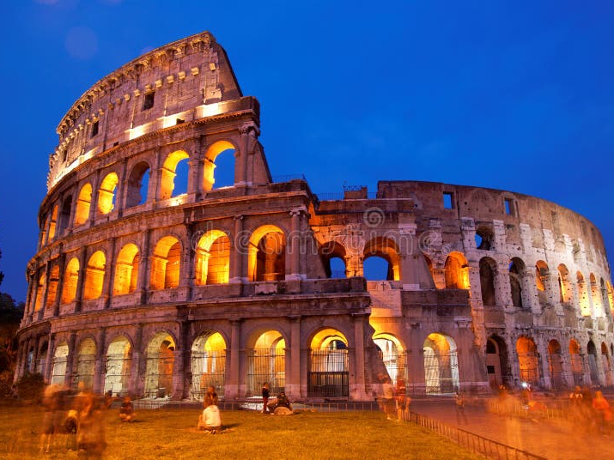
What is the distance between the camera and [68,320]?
73.7 ft

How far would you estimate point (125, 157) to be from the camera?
932 inches

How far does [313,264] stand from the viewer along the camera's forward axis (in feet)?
63.2

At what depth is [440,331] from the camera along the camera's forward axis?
831 inches

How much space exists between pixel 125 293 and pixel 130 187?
554 centimetres

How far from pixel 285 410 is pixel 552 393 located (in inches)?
595

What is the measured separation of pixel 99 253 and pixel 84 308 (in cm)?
274

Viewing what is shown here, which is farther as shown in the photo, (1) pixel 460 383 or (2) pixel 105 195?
(2) pixel 105 195

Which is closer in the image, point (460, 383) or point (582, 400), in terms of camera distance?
point (582, 400)

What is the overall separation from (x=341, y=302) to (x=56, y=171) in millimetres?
22947

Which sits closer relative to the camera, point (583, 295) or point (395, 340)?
point (395, 340)

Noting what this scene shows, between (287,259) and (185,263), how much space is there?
179 inches

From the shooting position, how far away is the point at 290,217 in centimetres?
1972

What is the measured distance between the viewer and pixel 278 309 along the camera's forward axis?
1852cm

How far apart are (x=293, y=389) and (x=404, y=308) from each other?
648 centimetres

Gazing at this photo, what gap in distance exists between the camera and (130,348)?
68.9 feet

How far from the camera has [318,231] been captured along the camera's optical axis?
22712 millimetres

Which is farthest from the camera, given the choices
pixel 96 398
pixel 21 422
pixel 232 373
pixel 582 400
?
pixel 232 373

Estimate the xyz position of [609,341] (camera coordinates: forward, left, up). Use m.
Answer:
(29.59, -19.72, -7.31)

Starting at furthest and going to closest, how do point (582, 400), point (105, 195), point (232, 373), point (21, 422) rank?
point (105, 195)
point (232, 373)
point (21, 422)
point (582, 400)

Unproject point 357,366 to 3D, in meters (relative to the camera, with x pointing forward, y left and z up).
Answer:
(17.56, -1.94, -5.19)

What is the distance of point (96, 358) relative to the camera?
2091 centimetres

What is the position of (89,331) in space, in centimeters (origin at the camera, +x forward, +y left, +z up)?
(2176, 1007, -472)
